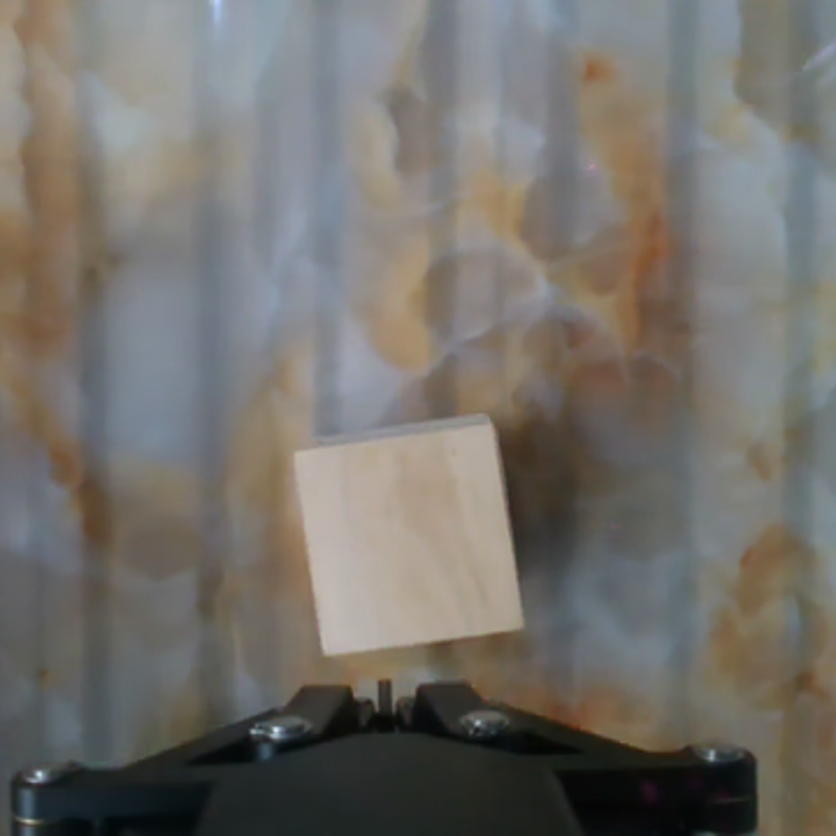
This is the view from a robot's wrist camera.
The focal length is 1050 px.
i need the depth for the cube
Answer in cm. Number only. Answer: 30.0
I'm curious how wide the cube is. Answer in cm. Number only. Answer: 5.9
